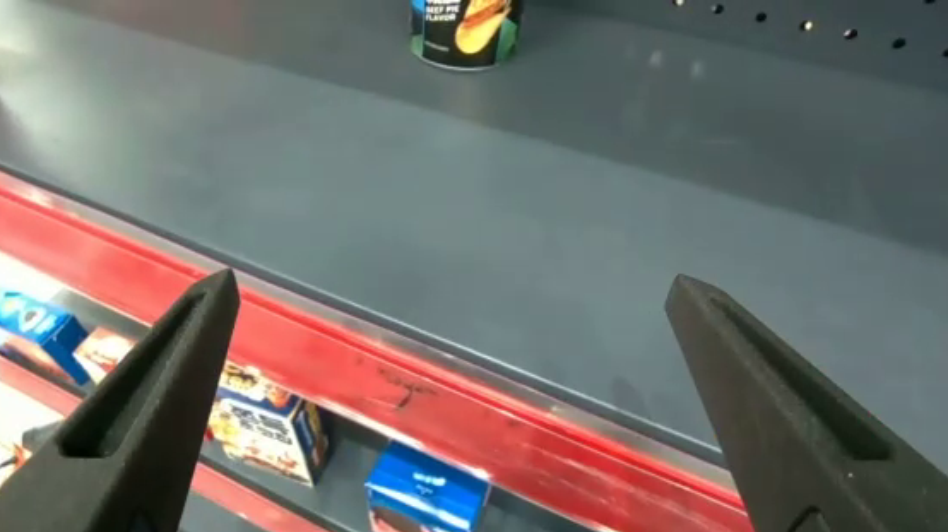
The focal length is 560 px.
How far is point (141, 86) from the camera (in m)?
0.337
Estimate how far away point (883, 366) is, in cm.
23.2
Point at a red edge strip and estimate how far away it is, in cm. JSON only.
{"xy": [546, 459], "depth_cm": 22.6}
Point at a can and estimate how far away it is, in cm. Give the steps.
Location: (462, 28)
Opposite edges: (413, 35), (517, 35)
Size in pixels = 517 − 413 = 104 px
Physical size ≈ 6.6 cm
Distance = focal length × physical size / size in pixels = 560 × 6.6 / 104 = 35.5 cm
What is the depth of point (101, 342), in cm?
60.2
